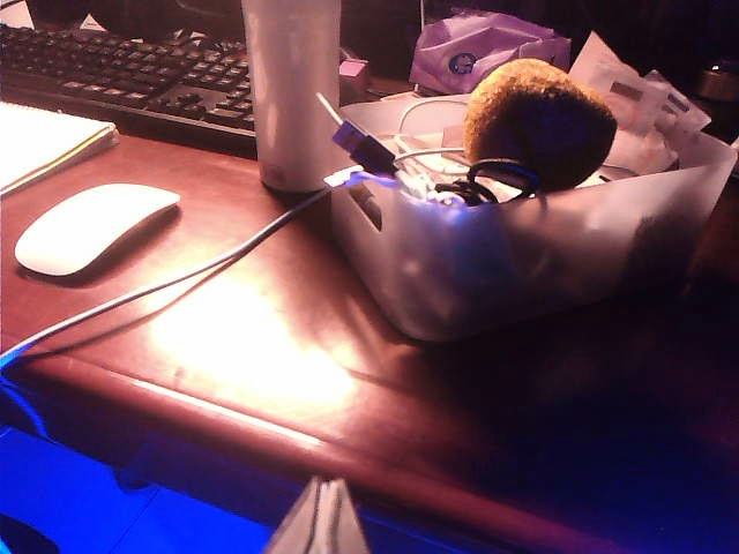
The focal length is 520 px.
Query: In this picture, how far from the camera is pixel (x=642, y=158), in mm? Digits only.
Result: 312
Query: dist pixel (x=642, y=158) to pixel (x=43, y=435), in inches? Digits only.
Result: 14.6
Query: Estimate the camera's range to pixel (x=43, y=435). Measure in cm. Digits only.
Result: 28.1
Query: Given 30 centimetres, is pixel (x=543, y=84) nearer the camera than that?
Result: Yes.
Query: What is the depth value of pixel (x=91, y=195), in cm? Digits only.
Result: 38.0
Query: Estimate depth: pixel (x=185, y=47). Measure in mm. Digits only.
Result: 626
